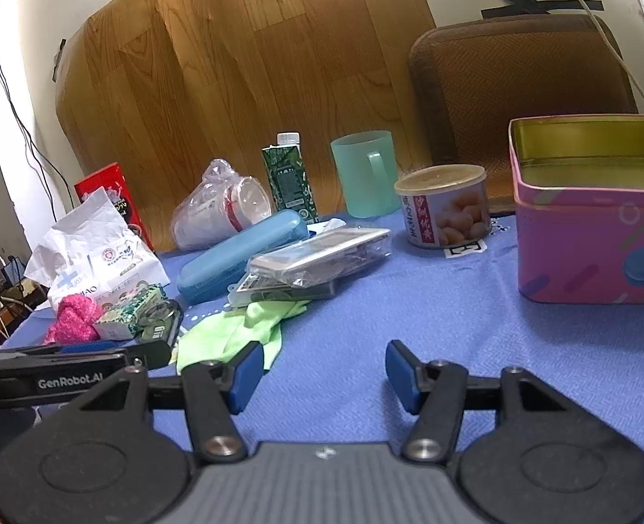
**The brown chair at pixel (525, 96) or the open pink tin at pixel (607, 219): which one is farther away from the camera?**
the brown chair

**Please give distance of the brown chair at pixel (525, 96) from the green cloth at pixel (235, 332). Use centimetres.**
46.4 cm

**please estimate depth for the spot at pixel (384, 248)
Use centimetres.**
29.3 cm

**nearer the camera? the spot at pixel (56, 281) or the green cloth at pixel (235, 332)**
the green cloth at pixel (235, 332)

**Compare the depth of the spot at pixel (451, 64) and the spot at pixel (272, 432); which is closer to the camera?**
the spot at pixel (272, 432)

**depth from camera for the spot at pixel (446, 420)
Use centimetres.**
6.4 cm

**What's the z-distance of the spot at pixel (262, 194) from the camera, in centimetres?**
52.4 cm

